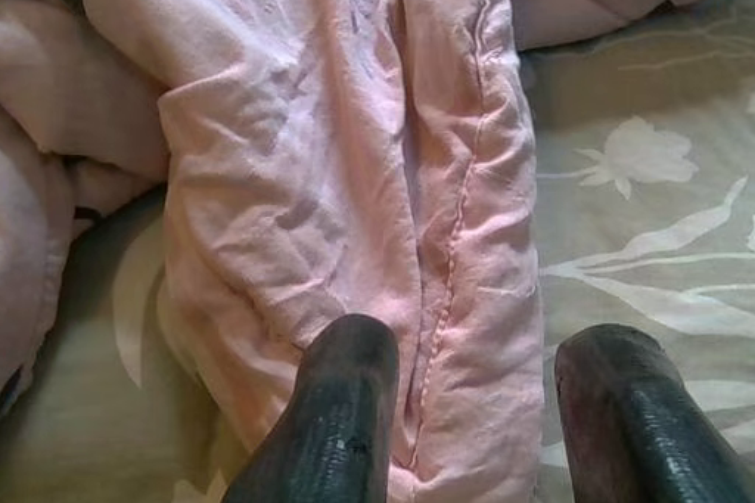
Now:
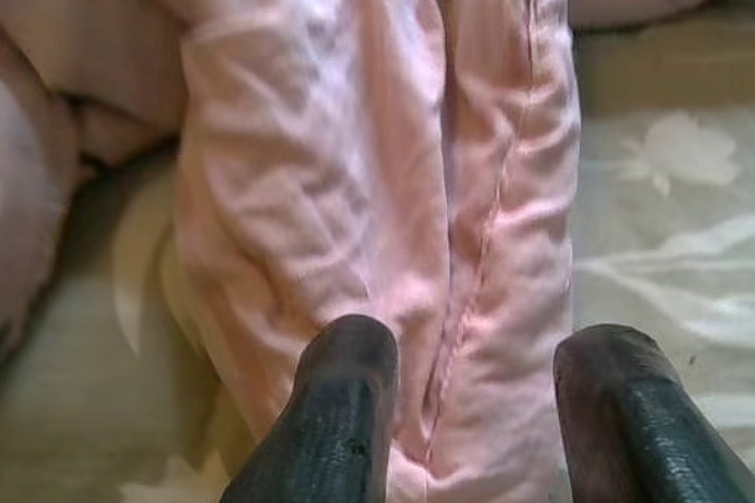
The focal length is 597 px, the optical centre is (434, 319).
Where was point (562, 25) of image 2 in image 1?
[508, 49]
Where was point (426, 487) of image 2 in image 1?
[413, 489]
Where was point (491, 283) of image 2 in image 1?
[460, 295]
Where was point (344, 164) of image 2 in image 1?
[315, 197]
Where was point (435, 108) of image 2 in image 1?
[397, 137]
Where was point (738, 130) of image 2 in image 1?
[692, 130]
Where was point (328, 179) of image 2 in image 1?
[300, 212]
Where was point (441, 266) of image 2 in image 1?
[412, 282]
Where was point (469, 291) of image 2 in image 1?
[440, 303]
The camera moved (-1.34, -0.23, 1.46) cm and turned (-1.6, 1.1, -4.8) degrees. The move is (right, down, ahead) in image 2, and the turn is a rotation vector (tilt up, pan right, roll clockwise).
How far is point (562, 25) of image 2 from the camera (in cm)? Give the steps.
Match in image 1: (508, 49)
Lens distortion: small
Without the rotation = (508, 49) rotated by (1.6, -1.1, 4.8) degrees = (521, 36)
Disparity in x = 521 − 562 = -41 px
Pixels from centre = 521 − 434 = 87 px
Depth = (focal length × move right − pixels from centre × move ahead) / disparity = (597 × (-1.34) − 87 × 1.46) / (-41) = (-799.98 − 127.02) / (-41) = -927 / (-41) = 22.6 cm
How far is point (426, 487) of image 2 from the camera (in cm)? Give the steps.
Match in image 1: (413, 489)
Lens distortion: small
Without the rotation = (413, 489) rotated by (1.6, -1.1, 4.8) degrees = (388, 468)
Disparity in x = 388 − 426 = -38 px
Pixels from centre = 388 − 434 = -46 px
Depth = (focal length × move right − pixels from centre × move ahead) / disparity = (597 × (-1.34) − (-46) × 1.46) / (-38) = (-799.98 − (-67.16)) / (-38) = -732.82 / (-38) = 19.3 cm
